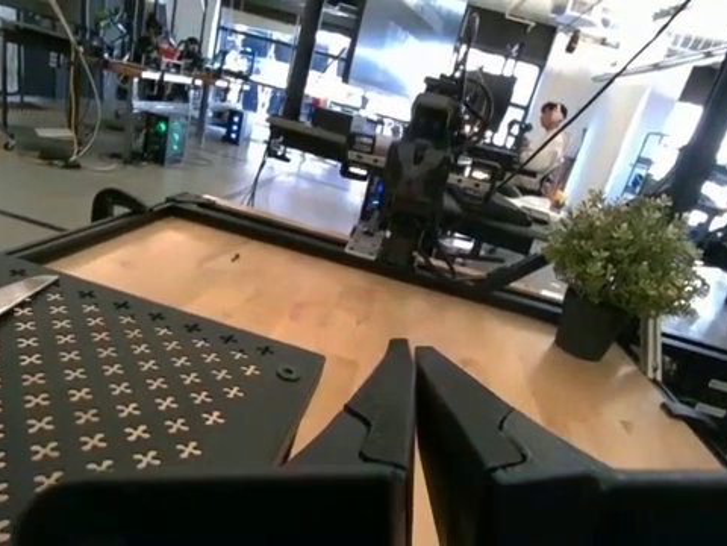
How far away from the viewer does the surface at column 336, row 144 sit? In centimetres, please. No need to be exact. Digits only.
122
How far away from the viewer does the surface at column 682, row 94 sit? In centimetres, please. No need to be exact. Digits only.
452
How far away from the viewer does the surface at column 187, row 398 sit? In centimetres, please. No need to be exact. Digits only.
16
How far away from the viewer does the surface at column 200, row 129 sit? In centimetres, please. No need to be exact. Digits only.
579
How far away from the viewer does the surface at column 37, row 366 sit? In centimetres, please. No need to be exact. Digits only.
15
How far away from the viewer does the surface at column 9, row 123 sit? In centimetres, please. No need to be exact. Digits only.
431
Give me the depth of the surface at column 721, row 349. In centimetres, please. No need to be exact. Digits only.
78
